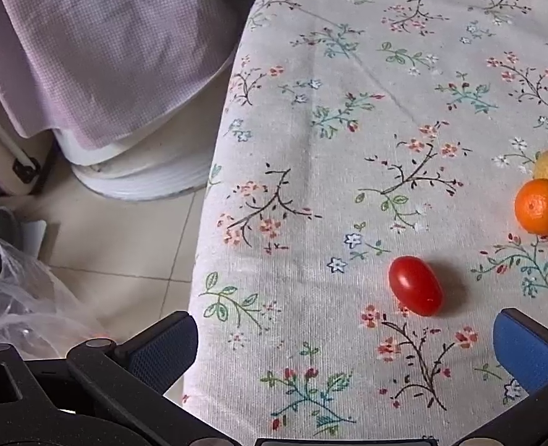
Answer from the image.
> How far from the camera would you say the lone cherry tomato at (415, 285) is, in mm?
The depth is 196 mm.
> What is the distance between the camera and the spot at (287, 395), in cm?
19.1 cm or so.
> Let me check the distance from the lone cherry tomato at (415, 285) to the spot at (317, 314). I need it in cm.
Around 4.7 cm, point to point.
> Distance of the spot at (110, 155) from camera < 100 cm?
Yes
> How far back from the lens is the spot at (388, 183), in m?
Roughly 0.250 m from the viewpoint.
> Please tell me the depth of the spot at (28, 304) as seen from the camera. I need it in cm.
Roughly 48.1 cm.
